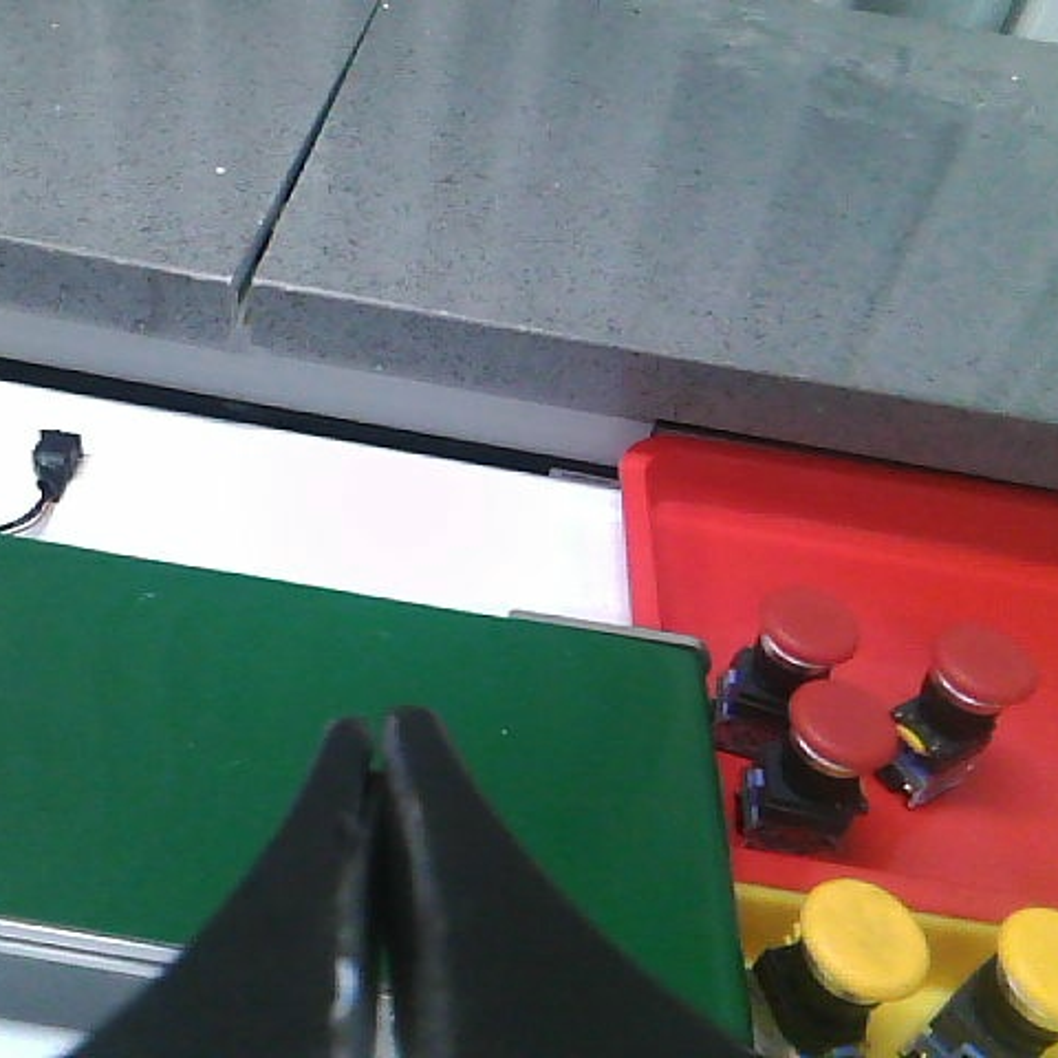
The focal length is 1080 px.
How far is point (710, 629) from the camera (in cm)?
50.7
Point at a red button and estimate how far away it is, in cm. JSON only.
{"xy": [810, 627], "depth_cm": 41.1}
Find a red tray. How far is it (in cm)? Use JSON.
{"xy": [732, 523], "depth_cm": 55.7}
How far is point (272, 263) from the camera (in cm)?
52.7
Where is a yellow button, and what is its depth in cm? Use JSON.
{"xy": [865, 942], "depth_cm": 32.0}
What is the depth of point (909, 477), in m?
0.535
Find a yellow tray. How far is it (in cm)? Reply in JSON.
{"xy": [962, 942], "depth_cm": 37.5}
